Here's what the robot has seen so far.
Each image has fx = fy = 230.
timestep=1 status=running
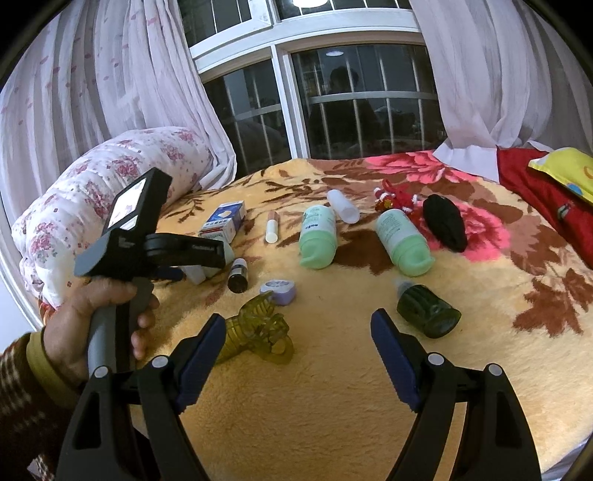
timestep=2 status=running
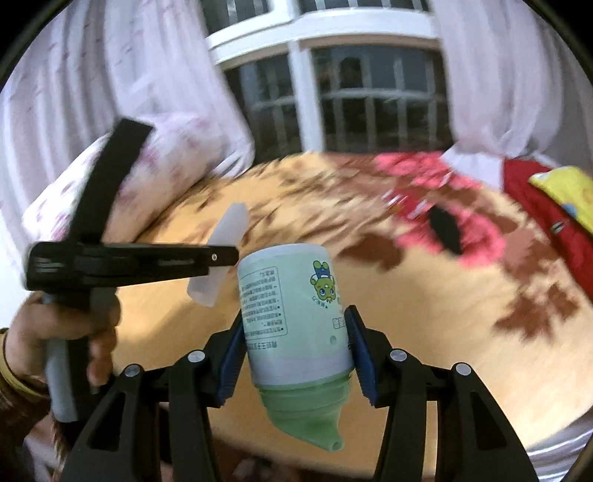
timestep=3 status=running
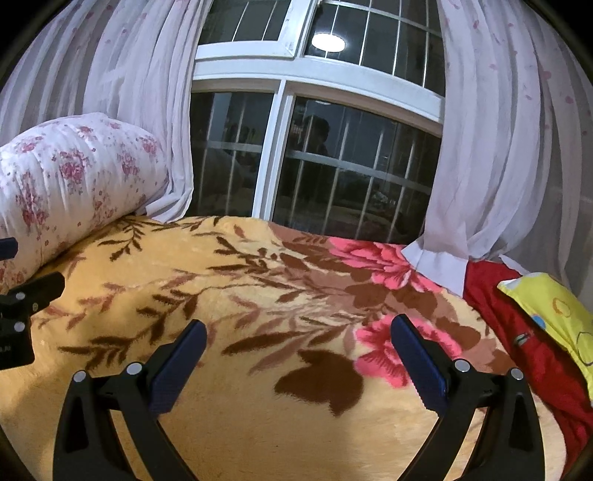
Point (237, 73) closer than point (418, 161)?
yes
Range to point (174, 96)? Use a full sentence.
The z-distance from the camera to point (174, 96) is 0.43 meters.
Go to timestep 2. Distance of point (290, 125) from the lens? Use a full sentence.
The distance from the camera to point (290, 125) is 0.73 meters.
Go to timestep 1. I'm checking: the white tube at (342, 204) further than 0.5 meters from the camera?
no
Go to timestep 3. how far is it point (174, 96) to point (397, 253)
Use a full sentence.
As the crow flies, point (174, 96) to point (397, 253) is 0.74 meters.
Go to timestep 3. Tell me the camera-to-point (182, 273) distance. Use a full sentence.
Point (182, 273) is at a depth of 0.36 meters.
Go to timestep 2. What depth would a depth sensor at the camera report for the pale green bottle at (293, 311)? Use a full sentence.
The pale green bottle at (293, 311) is at a depth of 0.08 meters.
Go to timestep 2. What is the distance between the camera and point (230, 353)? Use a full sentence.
Point (230, 353) appears at a camera distance of 0.08 meters.
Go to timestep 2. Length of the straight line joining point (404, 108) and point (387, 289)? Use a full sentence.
Taking depth into account, point (404, 108) and point (387, 289) are 0.66 meters apart.
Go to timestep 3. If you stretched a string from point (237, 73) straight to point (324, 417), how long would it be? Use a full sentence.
The 3D distance between point (237, 73) and point (324, 417) comes to 0.68 meters.
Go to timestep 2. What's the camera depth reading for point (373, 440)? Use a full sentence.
Point (373, 440) sits 0.12 meters from the camera.
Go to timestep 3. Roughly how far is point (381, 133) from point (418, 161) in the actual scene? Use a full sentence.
The 3D distance between point (381, 133) and point (418, 161) comes to 0.15 meters.
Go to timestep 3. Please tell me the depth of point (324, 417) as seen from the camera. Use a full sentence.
The distance from the camera to point (324, 417) is 0.19 meters.
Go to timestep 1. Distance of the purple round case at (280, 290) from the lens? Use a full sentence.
The purple round case at (280, 290) appears at a camera distance of 0.22 meters.
